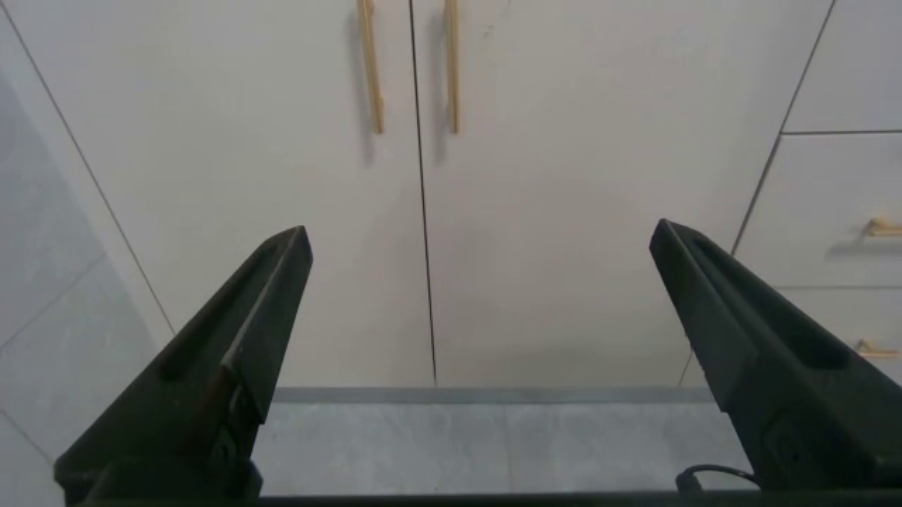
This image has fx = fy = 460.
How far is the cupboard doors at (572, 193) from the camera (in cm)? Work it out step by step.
True span ≈ 35.5 cm
Edges: (427, 193), (751, 193)
Span in the image = 751 - 427 = 324 px
Depth = focal length * true span / span in the image = 460 * 35.5 / 324 = 50.4 cm
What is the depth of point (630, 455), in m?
0.700
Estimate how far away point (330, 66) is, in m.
0.424
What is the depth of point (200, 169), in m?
0.487
